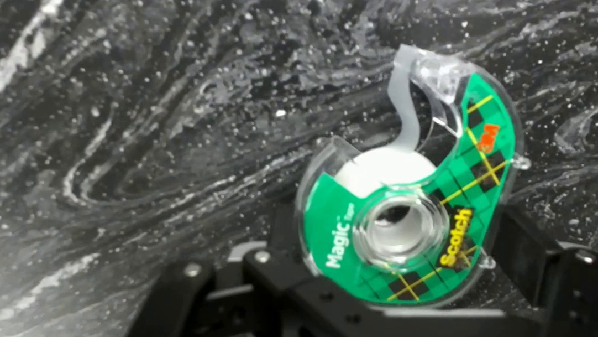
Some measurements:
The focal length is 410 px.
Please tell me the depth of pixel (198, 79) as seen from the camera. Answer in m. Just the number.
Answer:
0.147
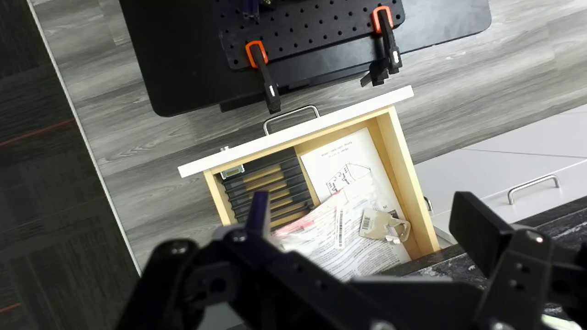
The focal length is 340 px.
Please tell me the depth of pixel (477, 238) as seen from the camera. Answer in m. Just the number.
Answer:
0.137
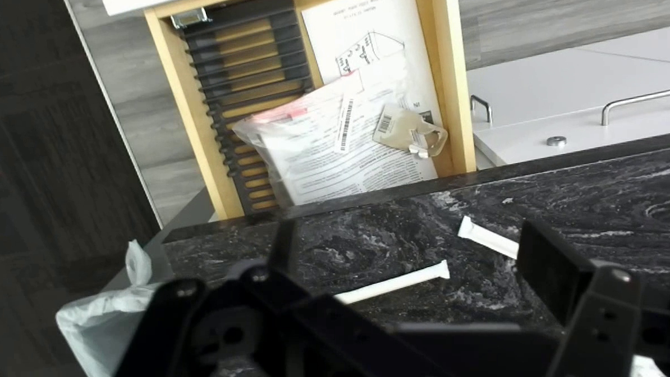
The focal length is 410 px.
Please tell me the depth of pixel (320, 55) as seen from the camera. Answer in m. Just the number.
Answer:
0.556
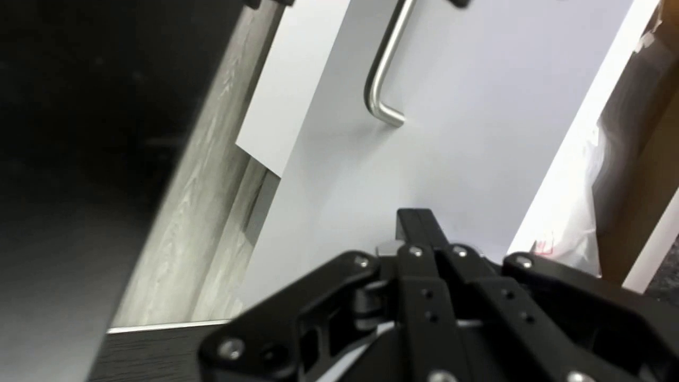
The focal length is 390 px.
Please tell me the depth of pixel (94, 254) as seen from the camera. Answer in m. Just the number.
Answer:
0.090
